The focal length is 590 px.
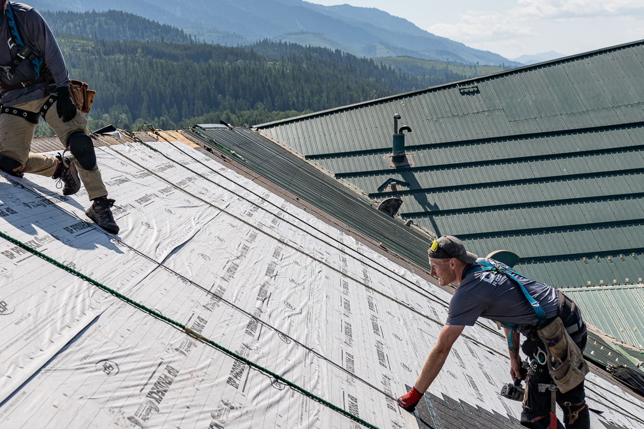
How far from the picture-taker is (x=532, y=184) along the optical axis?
22.7 m

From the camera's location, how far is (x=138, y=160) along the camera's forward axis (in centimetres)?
944

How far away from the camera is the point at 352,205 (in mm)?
17010

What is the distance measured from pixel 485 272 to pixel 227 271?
2805 mm

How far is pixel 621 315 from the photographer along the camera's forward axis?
18.9 meters

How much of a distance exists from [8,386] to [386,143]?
71.7 ft

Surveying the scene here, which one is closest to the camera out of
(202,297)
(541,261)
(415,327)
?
(202,297)

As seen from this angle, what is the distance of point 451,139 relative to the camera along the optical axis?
24.3 metres

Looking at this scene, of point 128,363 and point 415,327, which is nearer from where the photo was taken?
point 128,363

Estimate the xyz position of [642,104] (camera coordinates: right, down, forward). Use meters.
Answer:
(12.46, -4.22, 24.85)

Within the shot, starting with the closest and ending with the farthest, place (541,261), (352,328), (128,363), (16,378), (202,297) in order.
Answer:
(16,378)
(128,363)
(202,297)
(352,328)
(541,261)

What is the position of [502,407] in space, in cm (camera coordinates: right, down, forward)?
(197, 213, 657)

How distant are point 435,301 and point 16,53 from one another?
7318mm

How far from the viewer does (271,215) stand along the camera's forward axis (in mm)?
10020

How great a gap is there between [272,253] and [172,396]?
13.9 feet

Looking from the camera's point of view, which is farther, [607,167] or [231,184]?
[607,167]

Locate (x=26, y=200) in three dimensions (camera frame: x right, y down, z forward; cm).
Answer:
(-298, -14, 578)

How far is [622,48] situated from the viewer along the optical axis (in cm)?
2695

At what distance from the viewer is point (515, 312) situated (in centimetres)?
490

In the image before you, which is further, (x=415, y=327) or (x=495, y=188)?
(x=495, y=188)

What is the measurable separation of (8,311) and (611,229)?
21497 millimetres

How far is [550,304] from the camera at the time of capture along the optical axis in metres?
4.99

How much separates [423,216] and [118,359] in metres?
18.5
